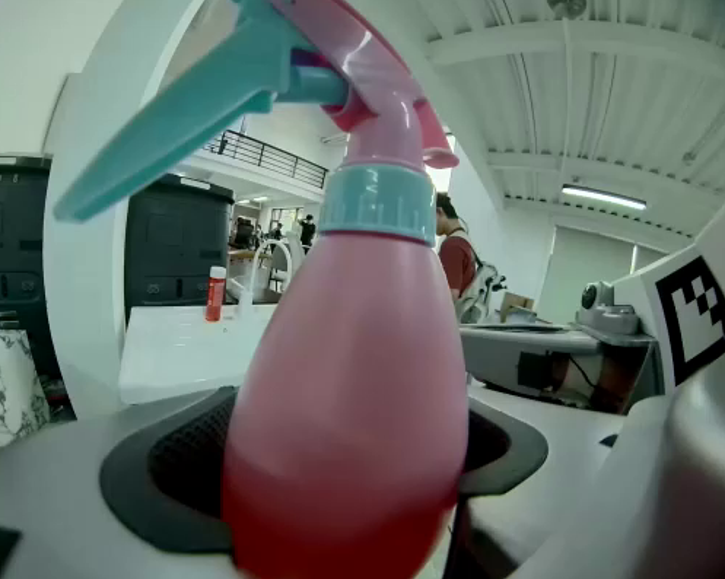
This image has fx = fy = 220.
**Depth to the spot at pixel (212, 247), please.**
0.9 metres

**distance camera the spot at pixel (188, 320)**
0.7 metres

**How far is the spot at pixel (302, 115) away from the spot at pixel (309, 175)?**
2.1 metres

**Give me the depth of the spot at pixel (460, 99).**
1.8 metres

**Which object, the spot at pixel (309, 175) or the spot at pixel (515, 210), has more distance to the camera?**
The spot at pixel (309, 175)

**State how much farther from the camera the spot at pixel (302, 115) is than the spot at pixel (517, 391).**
5.9 metres

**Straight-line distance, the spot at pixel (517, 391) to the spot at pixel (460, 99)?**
2.7 metres

